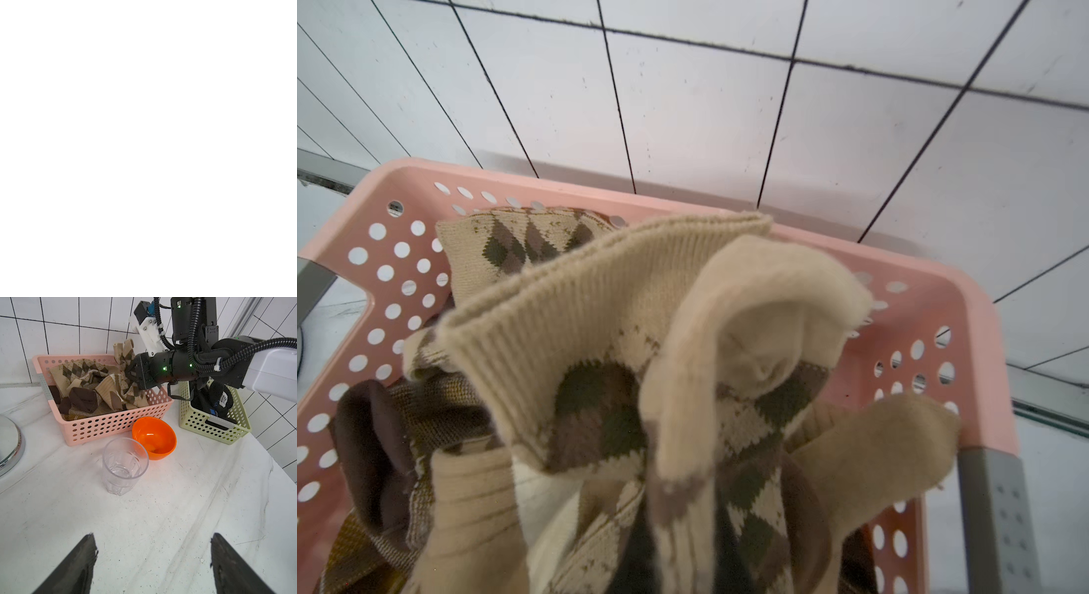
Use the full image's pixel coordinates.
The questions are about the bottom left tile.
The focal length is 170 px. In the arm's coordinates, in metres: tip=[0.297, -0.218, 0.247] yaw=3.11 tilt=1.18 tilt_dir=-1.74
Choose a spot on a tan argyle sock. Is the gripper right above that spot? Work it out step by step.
Tan argyle sock: pixel (124, 351)
Going straight down, the gripper lands at: (100, 573)
Error right in the image ≈ -0.029 m, ignoring height (the point only appears right of the landing spot because of the viewpoint)
Error up in the image ≈ 0.391 m
Image right, in the arm's axes = (cos(yaw), sin(yaw)) = (cos(3.11), sin(3.11)) = (-1.000, 0.032)
Image up, in the arm's axes = (-sin(yaw), cos(yaw)) = (-0.032, -1.000)
Move = error right * image right + error up * image up = -0.029 * (-1.000, 0.032) + 0.391 * (-0.032, -1.000) = (0.016, -0.392) m
Target = tip + move = (0.297, -0.218) + (0.016, -0.392) = (0.313, -0.610) m
Length of the move = sqrt(0.016^2 + (-0.392)^2) = 0.392 m
Lined up (within 0.02 m)? 0.392 >= 0.02, so no
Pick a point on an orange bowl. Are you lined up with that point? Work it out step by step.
Orange bowl: pixel (154, 439)
Going straight down, the gripper lands at: (100, 573)
Error right in the image ≈ 0.092 m
Error up in the image ≈ 0.267 m
Image right, in the arm's axes = (cos(yaw), sin(yaw)) = (cos(3.11), sin(3.11)) = (-1.000, 0.032)
Image up, in the arm's axes = (-sin(yaw), cos(yaw)) = (-0.032, -1.000)
Move = error right * image right + error up * image up = 0.092 * (-1.000, 0.032) + 0.267 * (-0.032, -1.000) = (-0.101, -0.264) m
Target = tip + move = (0.297, -0.218) + (-0.101, -0.264) = (0.196, -0.482) m
Length of the move = sqrt((-0.101)^2 + (-0.264)^2) = 0.283 m
Lined up (within 0.02 m)? 0.283 >= 0.02, so no
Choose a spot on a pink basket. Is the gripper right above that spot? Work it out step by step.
Pink basket: pixel (107, 425)
Going straight down, the gripper lands at: (100, 573)
Error right in the image ≈ -0.033 m, ignoring height (the point only appears right of the landing spot because of the viewpoint)
Error up in the image ≈ 0.255 m
Image right, in the arm's axes = (cos(yaw), sin(yaw)) = (cos(3.11), sin(3.11)) = (-1.000, 0.032)
Image up, in the arm's axes = (-sin(yaw), cos(yaw)) = (-0.032, -1.000)
Move = error right * image right + error up * image up = -0.033 * (-1.000, 0.032) + 0.255 * (-0.032, -1.000) = (0.025, -0.256) m
Target = tip + move = (0.297, -0.218) + (0.025, -0.256) = (0.322, -0.474) m
Length of the move = sqrt(0.025^2 + (-0.256)^2) = 0.257 m
Lined up (within 0.02 m)? 0.257 >= 0.02, so no
